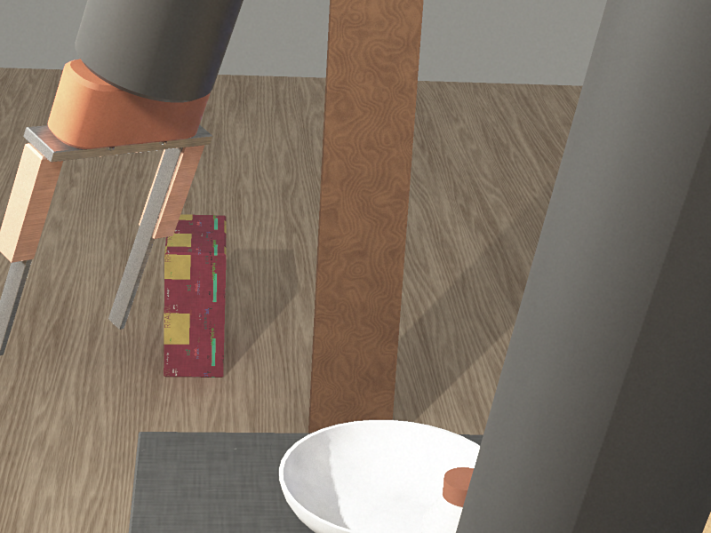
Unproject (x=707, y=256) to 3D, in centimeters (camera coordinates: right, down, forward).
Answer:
(9.7, -0.3, 42.5)

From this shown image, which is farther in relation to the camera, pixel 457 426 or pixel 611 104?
pixel 457 426

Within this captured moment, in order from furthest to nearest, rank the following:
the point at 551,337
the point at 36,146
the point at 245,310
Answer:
the point at 245,310
the point at 36,146
the point at 551,337

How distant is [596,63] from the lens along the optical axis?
0.435m

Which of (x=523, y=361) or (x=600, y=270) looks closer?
(x=600, y=270)

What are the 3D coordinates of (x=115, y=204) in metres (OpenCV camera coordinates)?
(-0.670, -0.172, 4.287)

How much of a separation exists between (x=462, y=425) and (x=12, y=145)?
2065mm

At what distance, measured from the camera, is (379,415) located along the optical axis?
311.1 cm

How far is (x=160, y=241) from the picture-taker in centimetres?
406.3

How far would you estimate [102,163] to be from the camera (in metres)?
4.589

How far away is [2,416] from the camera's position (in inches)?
124.32

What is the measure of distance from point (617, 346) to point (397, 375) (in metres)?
2.988

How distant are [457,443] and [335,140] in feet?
5.609

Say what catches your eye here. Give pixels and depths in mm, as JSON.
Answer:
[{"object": "bowl", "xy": [371, 474], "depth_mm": 1209}]

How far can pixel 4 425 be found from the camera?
3125mm

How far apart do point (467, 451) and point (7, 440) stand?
2.037 m

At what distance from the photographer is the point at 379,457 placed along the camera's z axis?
1.218m

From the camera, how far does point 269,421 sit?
10.498ft
